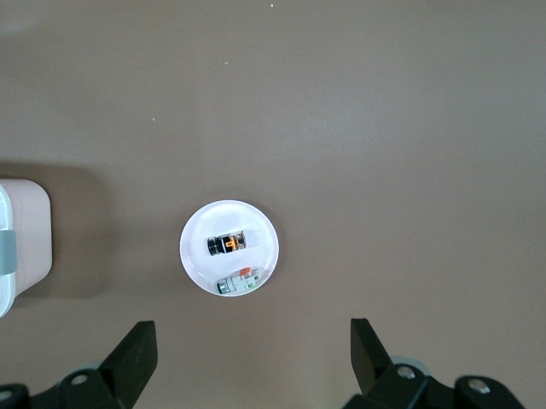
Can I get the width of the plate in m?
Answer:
It measures about 0.185 m.
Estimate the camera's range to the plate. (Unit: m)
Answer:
Somewhere near 0.620 m.
